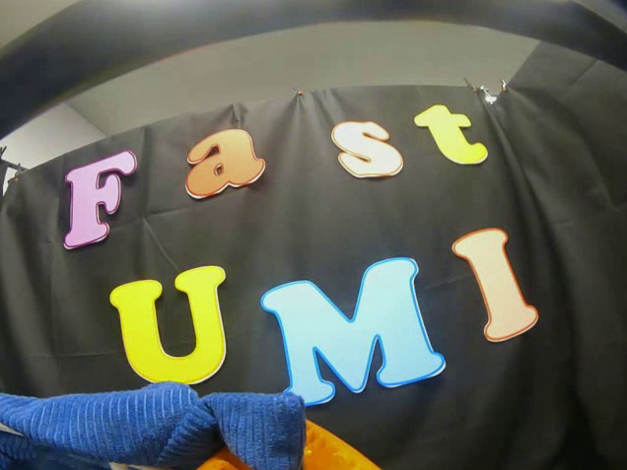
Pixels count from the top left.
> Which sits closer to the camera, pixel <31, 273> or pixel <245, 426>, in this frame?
Pixel <245, 426>
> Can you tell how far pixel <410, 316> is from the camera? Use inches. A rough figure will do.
27 in
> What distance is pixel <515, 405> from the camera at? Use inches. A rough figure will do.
23 in
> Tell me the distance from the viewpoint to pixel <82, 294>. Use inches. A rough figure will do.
31 in
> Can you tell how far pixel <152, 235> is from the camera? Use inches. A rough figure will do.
34 in
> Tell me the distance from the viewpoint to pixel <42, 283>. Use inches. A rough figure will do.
30 in
